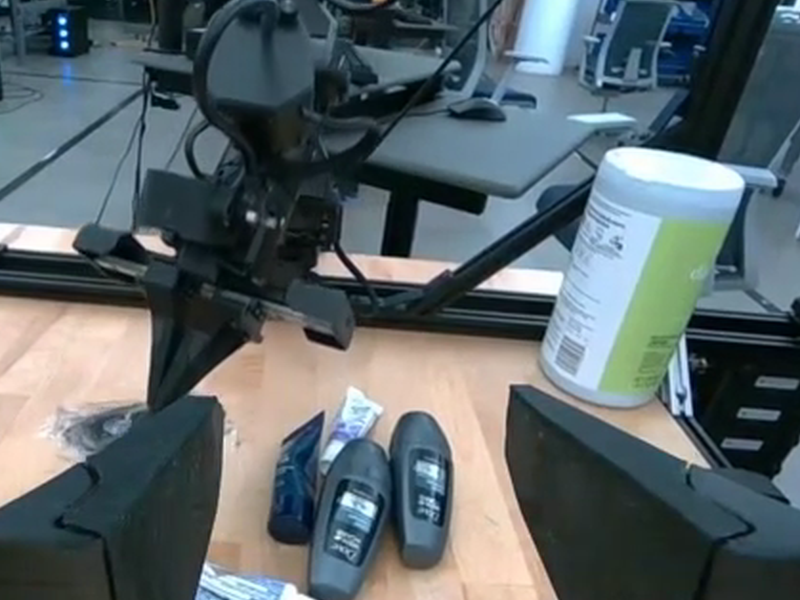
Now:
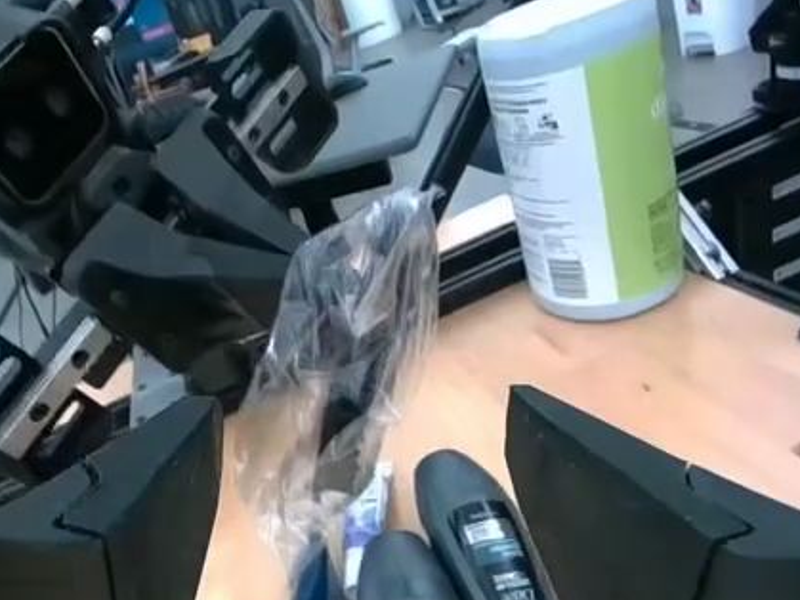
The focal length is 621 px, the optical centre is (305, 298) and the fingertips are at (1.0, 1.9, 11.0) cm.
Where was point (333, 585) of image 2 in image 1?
[315, 454]
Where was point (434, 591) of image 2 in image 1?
[380, 483]
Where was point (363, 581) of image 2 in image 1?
[336, 462]
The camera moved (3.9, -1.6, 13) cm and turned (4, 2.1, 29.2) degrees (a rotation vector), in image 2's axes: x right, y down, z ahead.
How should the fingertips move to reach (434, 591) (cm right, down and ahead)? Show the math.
Match in image 1: (380, 483)
Lens distortion: small
With the camera's turn undone = (380, 483) rotated by (-4, -2.1, -29.2) degrees = (452, 472)
Shift in y = 472 - 591 = -119 px
Pixels from centre = 472 - 298 = 174 px
Depth = (focal length * move down - pixels from centre * move ahead) / shift = (621 * (-1.6) - 174 * 13) / (-119) = (-993.6 - 2262) / (-119) = -3255.6 / (-119) = 27.4 cm
Right of the camera = (x - centre x) * depth / focal length = (434 - 305) * 27.4 / 621 = 5.7 cm
Down from the camera = (y - centre y) * depth / focal length = (591 - 298) * 27.4 / 621 = 12.9 cm
Offset = (right, down, depth) - fingertips = (5.7, 12.9, 27.4) - (1.0, 1.9, 11.0) = (4.7, 11.0, 16.4) cm
If I closed now, would that point be between the fingertips? no
